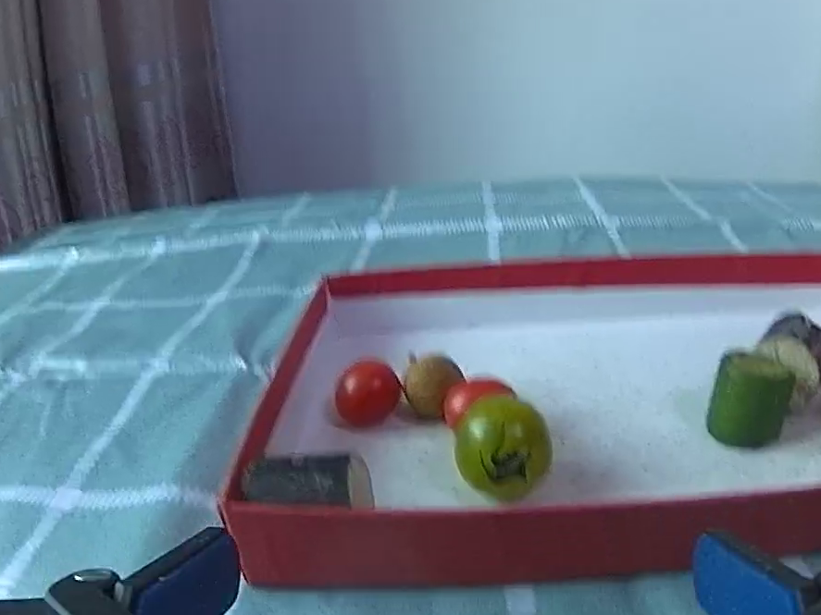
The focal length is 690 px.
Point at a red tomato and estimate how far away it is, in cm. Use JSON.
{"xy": [366, 392], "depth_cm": 27.5}
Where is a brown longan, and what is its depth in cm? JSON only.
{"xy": [433, 385], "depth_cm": 27.4}
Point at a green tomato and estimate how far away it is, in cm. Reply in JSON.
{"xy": [503, 448], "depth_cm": 22.2}
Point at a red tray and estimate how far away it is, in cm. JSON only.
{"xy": [563, 549], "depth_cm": 19.0}
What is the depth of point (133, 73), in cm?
106.7
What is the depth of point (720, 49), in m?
1.015
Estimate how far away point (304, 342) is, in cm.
30.3
